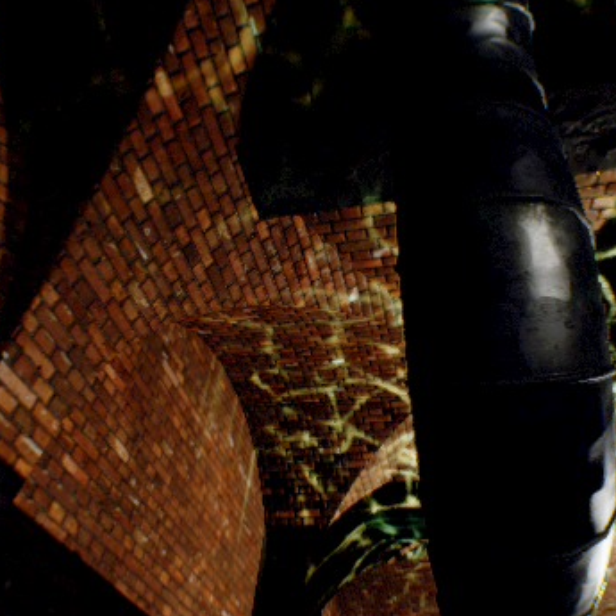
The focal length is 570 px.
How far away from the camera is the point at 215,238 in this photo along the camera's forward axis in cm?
385

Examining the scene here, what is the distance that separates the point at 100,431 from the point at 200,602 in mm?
2066

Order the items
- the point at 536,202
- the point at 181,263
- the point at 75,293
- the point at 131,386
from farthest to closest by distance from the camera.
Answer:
the point at 131,386 → the point at 181,263 → the point at 75,293 → the point at 536,202

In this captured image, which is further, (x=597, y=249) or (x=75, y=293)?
(x=597, y=249)

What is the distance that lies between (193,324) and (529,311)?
3831 mm

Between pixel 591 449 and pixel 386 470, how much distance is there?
5202 mm

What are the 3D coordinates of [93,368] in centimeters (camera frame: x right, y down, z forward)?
(-121, 35, 324)

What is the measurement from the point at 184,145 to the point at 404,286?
6.82 feet

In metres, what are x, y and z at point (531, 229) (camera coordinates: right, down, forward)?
(0.64, -0.22, 1.64)

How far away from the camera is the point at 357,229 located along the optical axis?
14.0 feet

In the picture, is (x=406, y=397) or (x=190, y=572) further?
(x=406, y=397)

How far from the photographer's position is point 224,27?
3287mm

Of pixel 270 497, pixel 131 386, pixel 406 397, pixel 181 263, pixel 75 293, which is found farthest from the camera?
pixel 270 497

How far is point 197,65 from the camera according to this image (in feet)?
10.8

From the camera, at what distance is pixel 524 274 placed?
5.23ft

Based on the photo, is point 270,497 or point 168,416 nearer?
point 168,416

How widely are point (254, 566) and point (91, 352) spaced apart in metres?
3.91

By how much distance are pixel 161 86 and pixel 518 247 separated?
2.37m

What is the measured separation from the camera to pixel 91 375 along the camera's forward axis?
322cm

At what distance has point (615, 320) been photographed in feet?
16.3

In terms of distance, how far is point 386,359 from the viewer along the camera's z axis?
5585 millimetres

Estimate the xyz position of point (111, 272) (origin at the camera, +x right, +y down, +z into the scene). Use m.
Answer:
(-1.12, -0.19, 3.31)

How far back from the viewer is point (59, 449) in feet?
10.8
